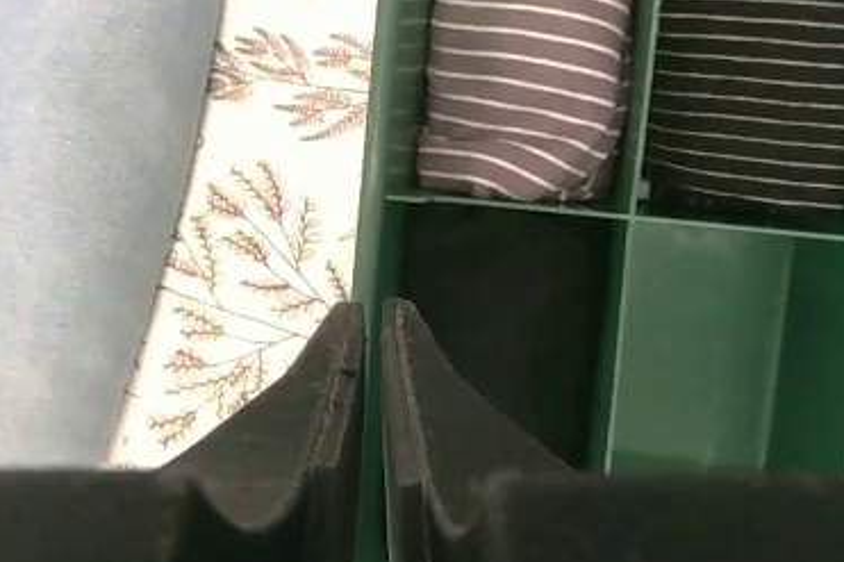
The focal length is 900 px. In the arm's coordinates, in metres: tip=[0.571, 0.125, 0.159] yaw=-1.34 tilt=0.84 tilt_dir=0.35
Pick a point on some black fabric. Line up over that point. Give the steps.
Black fabric: pixel (508, 285)
Where the gripper would land: (431, 256)
Offset right in the picture ≈ 0.022 m
Offset up in the picture ≈ -0.009 m
Picture right, in the arm's axes = (cos(yaw), sin(yaw)) = (cos(-1.34), sin(-1.34)) = (0.229, -0.973)
Picture up, in the arm's axes = (-sin(yaw), cos(yaw)) = (0.973, 0.229)
Move = offset right × picture right + offset up × picture up = 0.022 × (0.229, -0.973) + (-0.009) × (0.973, 0.229) = (-0.004, -0.023) m
Goal = tip + move = (0.571, 0.125) + (-0.004, -0.023) = (0.567, 0.102) m
Length of the move = √((-0.004)² + (-0.023)²) = 0.023 m
Lined up before the move (within 0.02 m)? 0.023 ≥ 0.02, so no
